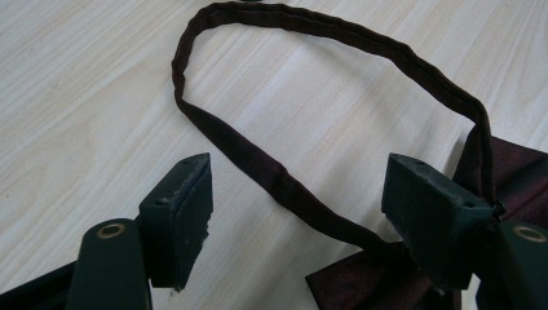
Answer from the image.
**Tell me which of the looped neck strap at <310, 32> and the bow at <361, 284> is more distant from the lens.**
The looped neck strap.

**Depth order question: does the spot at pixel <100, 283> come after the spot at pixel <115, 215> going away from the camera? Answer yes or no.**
No.

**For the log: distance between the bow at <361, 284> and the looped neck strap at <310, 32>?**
13.5cm.

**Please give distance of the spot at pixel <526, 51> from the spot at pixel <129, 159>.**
22.7cm.

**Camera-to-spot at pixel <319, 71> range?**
15.8cm.

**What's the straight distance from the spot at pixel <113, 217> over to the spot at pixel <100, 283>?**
9.2cm.

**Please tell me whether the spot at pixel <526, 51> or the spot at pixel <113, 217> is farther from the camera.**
The spot at pixel <526, 51>.

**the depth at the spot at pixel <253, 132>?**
14.6cm.

